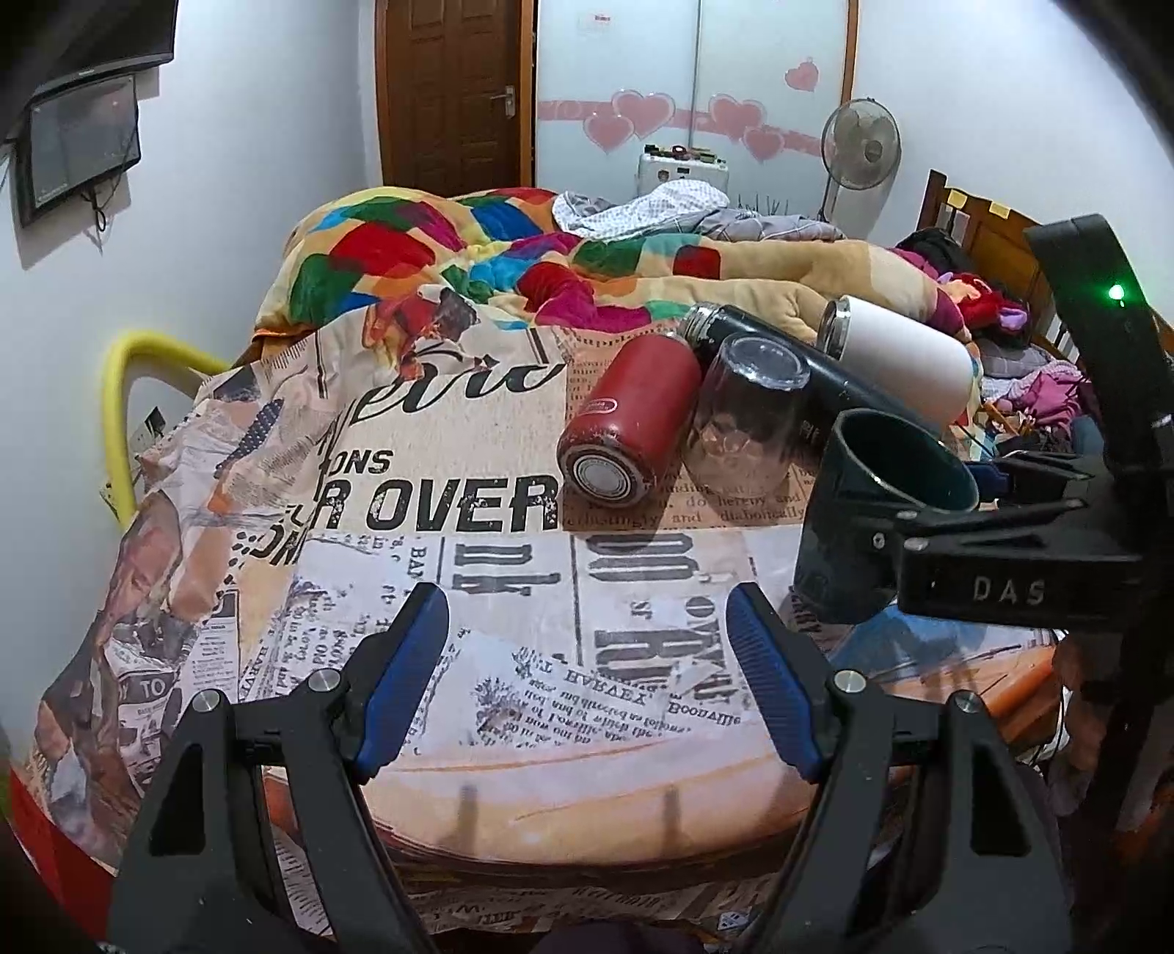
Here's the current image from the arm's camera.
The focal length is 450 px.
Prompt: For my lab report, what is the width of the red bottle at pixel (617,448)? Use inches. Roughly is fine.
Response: 2 inches

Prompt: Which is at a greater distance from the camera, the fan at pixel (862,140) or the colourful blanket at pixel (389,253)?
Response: the fan

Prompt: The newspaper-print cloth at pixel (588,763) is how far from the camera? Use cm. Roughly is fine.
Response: 17 centimeters

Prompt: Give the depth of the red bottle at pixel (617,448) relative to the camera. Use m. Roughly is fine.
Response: 0.22 meters

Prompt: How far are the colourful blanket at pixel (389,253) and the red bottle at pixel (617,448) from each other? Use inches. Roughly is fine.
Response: 23 inches

